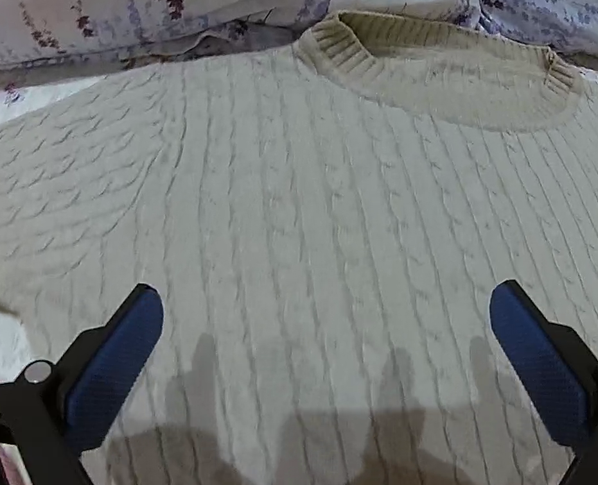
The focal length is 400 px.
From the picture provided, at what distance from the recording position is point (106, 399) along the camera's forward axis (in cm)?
8.1

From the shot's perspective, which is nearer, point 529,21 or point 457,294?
point 457,294

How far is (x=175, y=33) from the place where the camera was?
0.230 meters

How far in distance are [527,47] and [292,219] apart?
0.246m

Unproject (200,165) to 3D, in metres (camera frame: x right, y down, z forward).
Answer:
(-0.051, -0.038, 0.198)

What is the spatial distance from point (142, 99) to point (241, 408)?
18.0cm

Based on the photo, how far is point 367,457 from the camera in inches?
5.34

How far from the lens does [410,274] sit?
6.89 inches

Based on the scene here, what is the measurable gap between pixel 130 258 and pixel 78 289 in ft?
0.099

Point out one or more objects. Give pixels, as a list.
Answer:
- cream cable-knit sweater (331, 222)

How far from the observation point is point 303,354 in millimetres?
156

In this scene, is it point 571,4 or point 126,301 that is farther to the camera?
point 571,4

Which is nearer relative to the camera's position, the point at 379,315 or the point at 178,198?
the point at 379,315

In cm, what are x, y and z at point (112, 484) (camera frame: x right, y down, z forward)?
(-7.4, 9.9, 12.4)

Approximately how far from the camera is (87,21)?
0.665 feet

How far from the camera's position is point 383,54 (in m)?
0.243

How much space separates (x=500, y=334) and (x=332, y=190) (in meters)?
0.113

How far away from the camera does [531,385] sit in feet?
0.278
